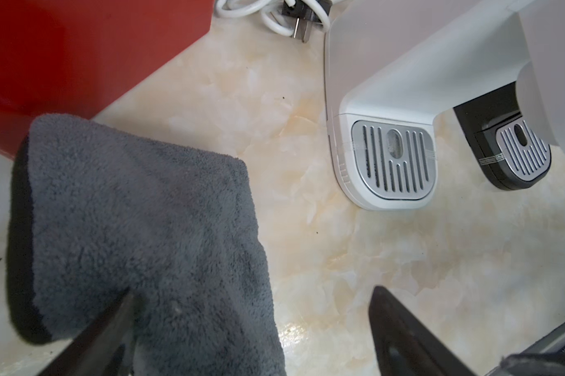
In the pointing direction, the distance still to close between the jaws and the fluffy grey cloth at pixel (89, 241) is 0.8 centimetres.
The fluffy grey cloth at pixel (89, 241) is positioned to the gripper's left.
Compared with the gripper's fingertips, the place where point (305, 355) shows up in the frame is lower.
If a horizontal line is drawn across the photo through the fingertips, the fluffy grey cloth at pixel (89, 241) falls above it.
